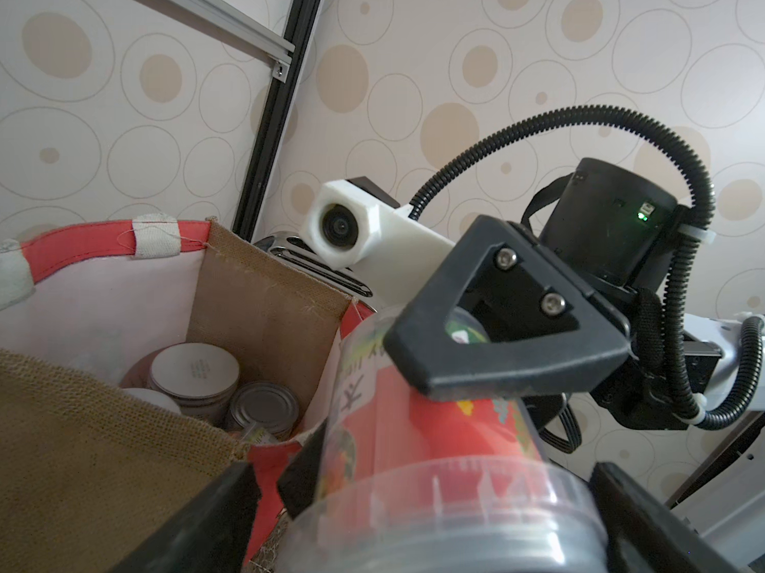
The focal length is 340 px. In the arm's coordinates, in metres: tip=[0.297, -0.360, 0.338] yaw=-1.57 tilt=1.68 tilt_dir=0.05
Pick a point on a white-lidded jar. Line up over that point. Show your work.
White-lidded jar: at (195, 373)
Where the gripper would land: (422, 477)
Error right in the picture ≈ -0.169 m
Error up in the picture ≈ 0.244 m
Picture right, in the arm's axes = (cos(yaw), sin(yaw)) = (cos(-1.57), sin(-1.57)) = (0.001, -1.000)
Picture up, in the arm's axes = (-sin(yaw), cos(yaw)) = (1.000, 0.001)
Move = error right × picture right + error up × picture up = -0.169 × (0.001, -1.000) + 0.244 × (1.000, 0.001) = (0.244, 0.169) m
Target = tip + move = (0.297, -0.360) + (0.244, 0.169) = (0.541, -0.191) m
Distance to move = √(0.244² + 0.169²) = 0.297 m
Lined up already (within 0.02 m)? 0.297 ≥ 0.02, so no
